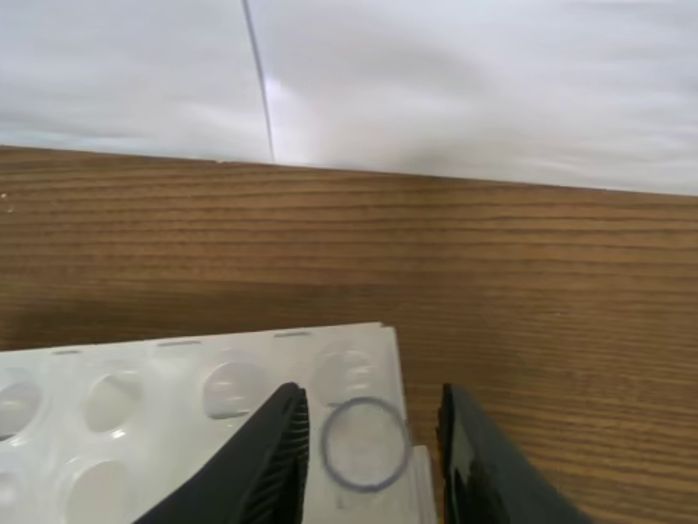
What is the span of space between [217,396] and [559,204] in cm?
23.0

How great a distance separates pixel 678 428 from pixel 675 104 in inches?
6.21

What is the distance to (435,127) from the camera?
254 mm

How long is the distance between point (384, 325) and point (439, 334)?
2.8 centimetres

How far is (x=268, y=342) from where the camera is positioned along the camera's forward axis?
13.9 cm

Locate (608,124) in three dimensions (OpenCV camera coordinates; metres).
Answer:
(0.136, -0.072, 0.242)

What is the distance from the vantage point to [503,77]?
0.227 meters

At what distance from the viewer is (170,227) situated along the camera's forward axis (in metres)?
0.265

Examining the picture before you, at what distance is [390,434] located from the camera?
5.10 inches

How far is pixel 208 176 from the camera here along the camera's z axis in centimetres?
28.3

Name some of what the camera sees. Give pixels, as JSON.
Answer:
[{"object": "clear test tube", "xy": [365, 440]}]

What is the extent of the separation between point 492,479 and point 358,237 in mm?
206

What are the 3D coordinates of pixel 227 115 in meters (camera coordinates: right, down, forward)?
(-0.064, -0.078, 0.258)

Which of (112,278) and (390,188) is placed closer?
(112,278)

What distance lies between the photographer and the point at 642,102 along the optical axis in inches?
9.05

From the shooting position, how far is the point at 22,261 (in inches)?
10.14

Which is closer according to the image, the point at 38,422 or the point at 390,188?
the point at 38,422

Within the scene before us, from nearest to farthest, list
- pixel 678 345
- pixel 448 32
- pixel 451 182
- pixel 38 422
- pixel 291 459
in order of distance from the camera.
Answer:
pixel 291 459 → pixel 38 422 → pixel 448 32 → pixel 678 345 → pixel 451 182
